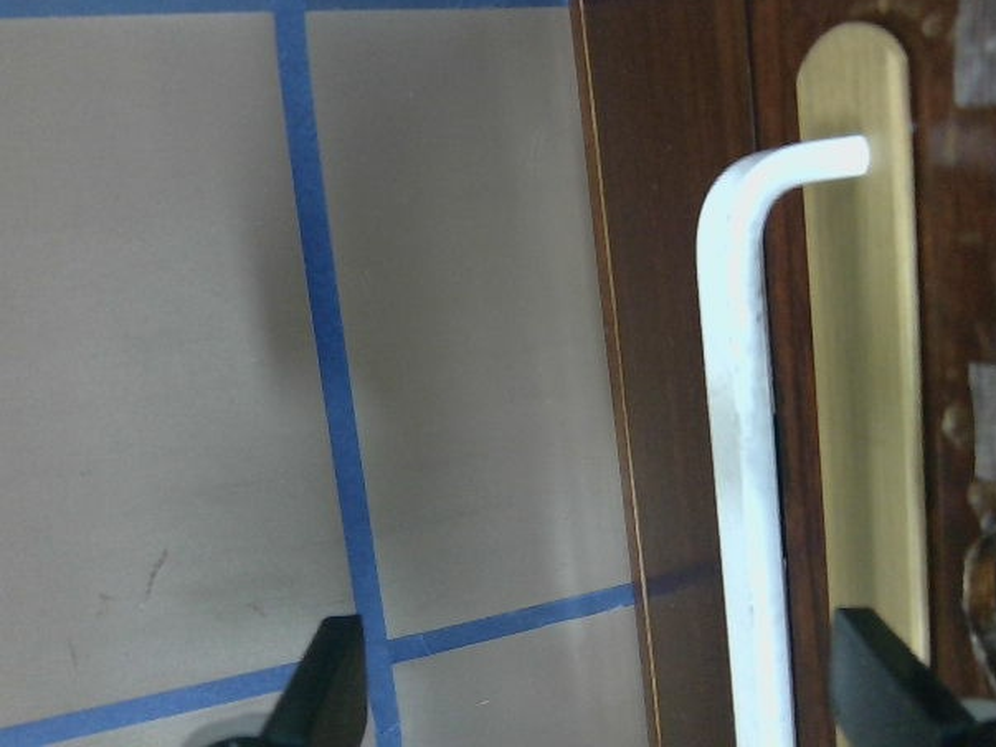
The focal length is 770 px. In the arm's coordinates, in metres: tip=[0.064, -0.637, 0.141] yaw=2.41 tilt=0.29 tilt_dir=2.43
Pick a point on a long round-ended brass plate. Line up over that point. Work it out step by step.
Long round-ended brass plate: at (859, 367)
Spot straight below the gripper: (464, 468)
Offset right in the image ≈ 0.054 m
Offset up in the image ≈ 0.054 m
Image right, in the arm's axes = (cos(yaw), sin(yaw)) = (cos(2.41), sin(2.41)) = (-0.744, 0.668)
Image up, in the arm's axes = (-sin(yaw), cos(yaw)) = (-0.668, -0.744)
Move = offset right · image right + offset up · image up = 0.054 · (-0.744, 0.668) + 0.054 · (-0.668, -0.744) = (-0.076, -0.004) m
Goal = tip + move = (0.064, -0.637) + (-0.076, -0.004) = (-0.012, -0.641) m
Length of the move = √((-0.076)² + (-0.004)²) = 0.076 m
Lined up to begin with (within 0.02 m)? 0.076 ≥ 0.02, so no
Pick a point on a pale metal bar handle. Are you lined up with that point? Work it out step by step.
Pale metal bar handle: at (734, 452)
Spot straight below the gripper: (464, 468)
Offset right in the image ≈ 0.024 m
Offset up in the image ≈ 0.039 m
Image right, in the arm's axes = (cos(yaw), sin(yaw)) = (cos(2.41), sin(2.41)) = (-0.744, 0.668)
Image up, in the arm's axes = (-sin(yaw), cos(yaw)) = (-0.668, -0.744)
Move = offset right · image right + offset up · image up = 0.024 · (-0.744, 0.668) + 0.039 · (-0.668, -0.744) = (-0.044, -0.013) m
Goal = tip + move = (0.064, -0.637) + (-0.044, -0.013) = (0.020, -0.650) m
Length of the move = √((-0.044)² + (-0.013)²) = 0.046 m
Lined up (within 0.02 m)? 0.046 ≥ 0.02, so no
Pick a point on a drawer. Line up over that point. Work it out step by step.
Drawer: at (943, 235)
Spot straight below the gripper: (464, 468)
Offset right in the image ≈ 0.055 m
Offset up in the image ≈ 0.079 m
Image right, in the arm's axes = (cos(yaw), sin(yaw)) = (cos(2.41), sin(2.41)) = (-0.744, 0.668)
Image up, in the arm's axes = (-sin(yaw), cos(yaw)) = (-0.668, -0.744)
Move = offset right · image right + offset up · image up = 0.055 · (-0.744, 0.668) + 0.079 · (-0.668, -0.744) = (-0.094, -0.022) m
Goal = tip + move = (0.064, -0.637) + (-0.094, -0.022) = (-0.030, -0.659) m
Length of the move = √((-0.094)² + (-0.022)²) = 0.097 m
Lined up to begin with (within 0.02 m)? 0.097 ≥ 0.02, so no
